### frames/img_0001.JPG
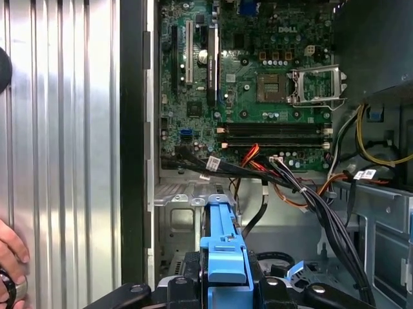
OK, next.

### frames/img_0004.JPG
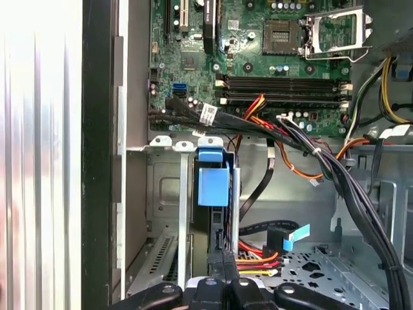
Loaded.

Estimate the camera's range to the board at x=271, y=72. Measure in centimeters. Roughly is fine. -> ~31 cm
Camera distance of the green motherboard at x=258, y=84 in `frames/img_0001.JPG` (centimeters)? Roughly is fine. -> ~36 cm
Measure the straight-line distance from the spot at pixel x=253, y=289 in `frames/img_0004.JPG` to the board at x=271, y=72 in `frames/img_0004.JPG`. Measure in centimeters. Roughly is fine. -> ~27 cm
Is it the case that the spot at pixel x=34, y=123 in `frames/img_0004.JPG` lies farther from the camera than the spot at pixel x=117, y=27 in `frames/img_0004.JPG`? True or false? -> True
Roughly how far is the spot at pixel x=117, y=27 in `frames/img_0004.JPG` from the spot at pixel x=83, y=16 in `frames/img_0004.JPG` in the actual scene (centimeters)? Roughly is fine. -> ~2 cm
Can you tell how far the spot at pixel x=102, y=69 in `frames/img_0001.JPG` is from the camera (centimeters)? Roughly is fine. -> ~38 cm
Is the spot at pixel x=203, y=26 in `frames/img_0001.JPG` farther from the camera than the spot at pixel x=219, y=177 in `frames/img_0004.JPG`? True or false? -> True
